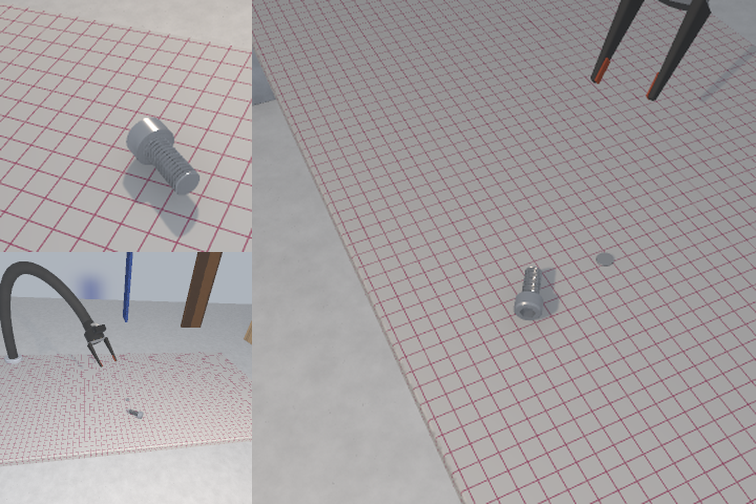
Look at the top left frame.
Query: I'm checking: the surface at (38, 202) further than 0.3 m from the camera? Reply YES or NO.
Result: YES.
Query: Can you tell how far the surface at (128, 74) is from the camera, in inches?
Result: 18.6 in.
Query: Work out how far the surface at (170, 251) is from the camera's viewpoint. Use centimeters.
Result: 33.6 cm.
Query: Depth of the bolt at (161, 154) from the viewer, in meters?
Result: 0.364 m.
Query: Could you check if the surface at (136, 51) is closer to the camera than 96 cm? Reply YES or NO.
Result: YES.
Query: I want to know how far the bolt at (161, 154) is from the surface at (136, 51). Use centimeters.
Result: 15.8 cm.
